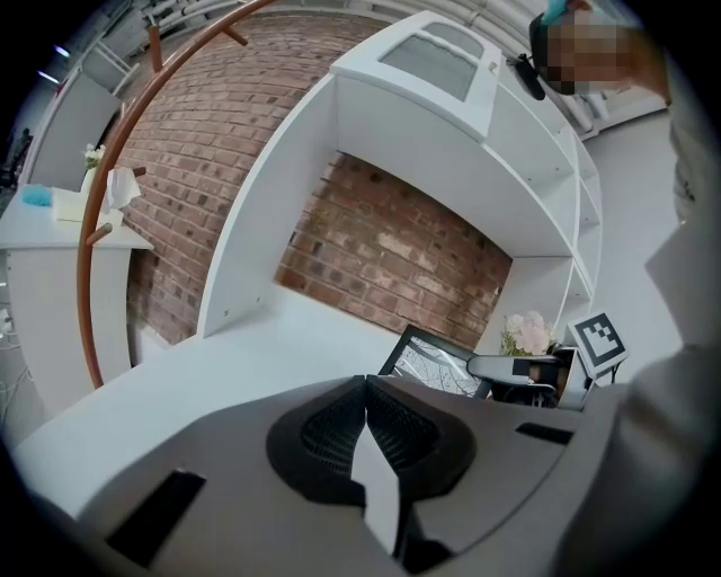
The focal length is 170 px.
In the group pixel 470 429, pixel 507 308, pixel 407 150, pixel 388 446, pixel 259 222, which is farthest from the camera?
pixel 507 308

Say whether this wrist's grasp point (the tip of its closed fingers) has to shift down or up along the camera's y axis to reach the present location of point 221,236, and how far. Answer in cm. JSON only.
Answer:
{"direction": "up", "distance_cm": 13.1}

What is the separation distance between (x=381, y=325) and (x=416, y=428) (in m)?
0.513

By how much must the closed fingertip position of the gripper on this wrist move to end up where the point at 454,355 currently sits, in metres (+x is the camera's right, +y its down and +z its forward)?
(0.121, 0.040, 0.108)

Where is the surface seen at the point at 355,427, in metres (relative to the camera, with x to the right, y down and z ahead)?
(-0.005, 0.088, 0.092)

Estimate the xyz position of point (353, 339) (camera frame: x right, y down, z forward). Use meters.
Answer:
(-0.031, 0.142, 0.481)

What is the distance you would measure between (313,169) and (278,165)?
0.504ft

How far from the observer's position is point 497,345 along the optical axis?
0.453m

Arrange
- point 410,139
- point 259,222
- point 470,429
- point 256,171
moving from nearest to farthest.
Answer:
point 470,429
point 256,171
point 259,222
point 410,139

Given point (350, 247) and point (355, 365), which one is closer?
point (355, 365)

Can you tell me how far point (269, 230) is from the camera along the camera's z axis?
12.02 inches

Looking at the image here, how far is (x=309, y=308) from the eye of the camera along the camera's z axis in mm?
456

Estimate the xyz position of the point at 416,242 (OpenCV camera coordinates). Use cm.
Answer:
(17.5, -16.0, 54.5)

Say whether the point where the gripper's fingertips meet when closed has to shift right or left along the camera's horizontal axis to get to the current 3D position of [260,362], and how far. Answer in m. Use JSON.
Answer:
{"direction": "left", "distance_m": 0.182}

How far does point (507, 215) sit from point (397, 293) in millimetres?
399

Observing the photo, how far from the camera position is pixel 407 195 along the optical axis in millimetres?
518

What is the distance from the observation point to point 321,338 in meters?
0.450

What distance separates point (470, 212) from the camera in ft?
1.410

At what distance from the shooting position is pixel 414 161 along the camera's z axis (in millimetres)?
349

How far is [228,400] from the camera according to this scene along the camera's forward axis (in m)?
0.153

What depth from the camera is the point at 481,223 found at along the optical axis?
448 millimetres

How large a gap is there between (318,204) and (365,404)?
1.785 feet

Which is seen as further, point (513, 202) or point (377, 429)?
point (513, 202)

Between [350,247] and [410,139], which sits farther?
[350,247]

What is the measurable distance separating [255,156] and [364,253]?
0.522 metres

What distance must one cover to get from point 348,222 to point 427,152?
0.296 metres

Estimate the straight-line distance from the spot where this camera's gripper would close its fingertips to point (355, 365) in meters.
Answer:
0.307
